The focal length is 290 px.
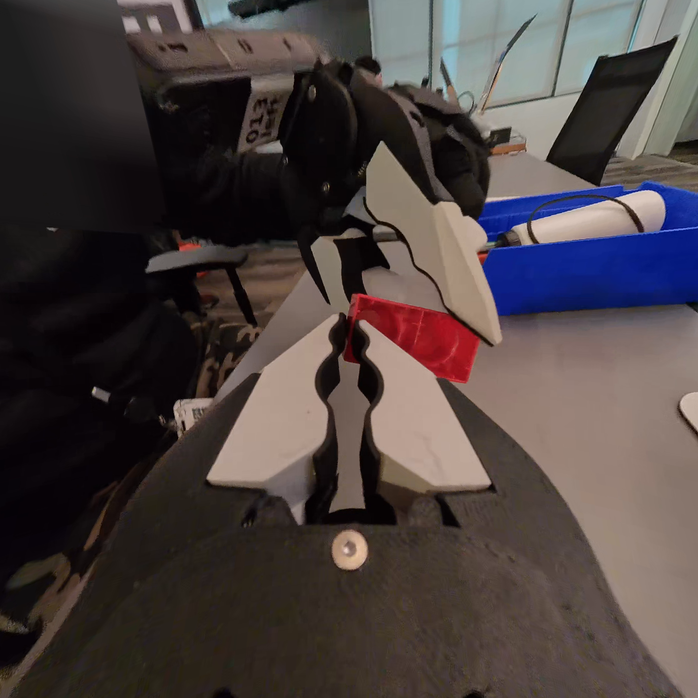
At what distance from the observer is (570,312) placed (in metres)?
0.391

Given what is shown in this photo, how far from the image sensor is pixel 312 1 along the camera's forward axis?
2648mm

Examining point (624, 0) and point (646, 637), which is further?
point (624, 0)

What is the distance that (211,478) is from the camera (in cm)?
6.4

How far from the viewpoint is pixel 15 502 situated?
0.230 meters

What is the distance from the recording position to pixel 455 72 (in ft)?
12.479

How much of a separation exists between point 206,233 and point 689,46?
5558mm

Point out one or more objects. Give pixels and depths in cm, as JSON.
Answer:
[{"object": "blue plastic bin", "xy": [589, 279], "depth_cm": 35.8}, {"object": "long grey table", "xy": [566, 396], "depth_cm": 28.7}, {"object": "black office chair", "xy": [612, 109], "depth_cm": 114.0}]

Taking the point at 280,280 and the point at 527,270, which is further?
the point at 280,280

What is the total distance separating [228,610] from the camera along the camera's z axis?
0.140 ft

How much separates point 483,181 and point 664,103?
5514mm

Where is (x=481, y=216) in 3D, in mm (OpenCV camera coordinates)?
(228, -228, 505)

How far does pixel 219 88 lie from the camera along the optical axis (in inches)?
4.61

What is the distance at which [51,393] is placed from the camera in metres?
0.228

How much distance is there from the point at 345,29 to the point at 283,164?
3.807m

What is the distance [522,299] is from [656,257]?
136 millimetres

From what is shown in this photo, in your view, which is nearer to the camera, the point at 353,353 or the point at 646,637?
the point at 353,353

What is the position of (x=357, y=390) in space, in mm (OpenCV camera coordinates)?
(10, 48, 338)
